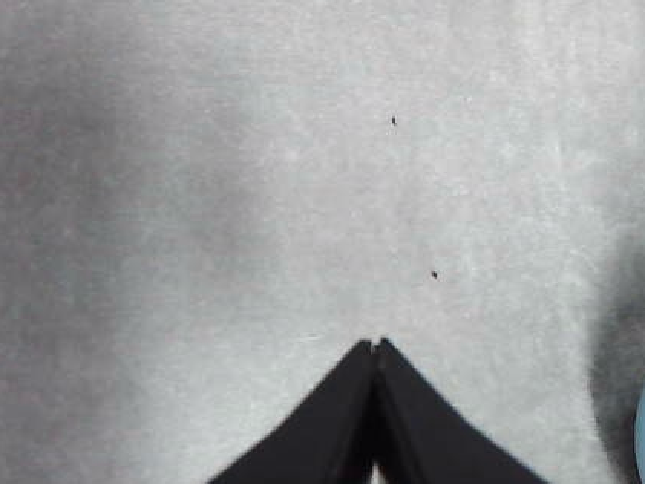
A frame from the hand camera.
Q: The spot at x=149, y=327 is how far from the camera?
a: 0.10 metres b: 0.06 metres c: 0.16 metres d: 0.26 metres
A: d
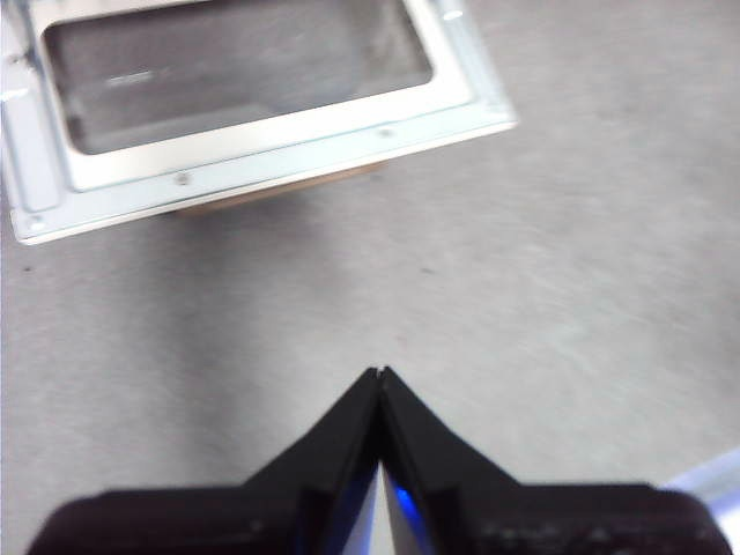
Q: The table @ x=520, y=254 is how far from the camera?
a: 0.37 metres b: 0.25 metres
A: a
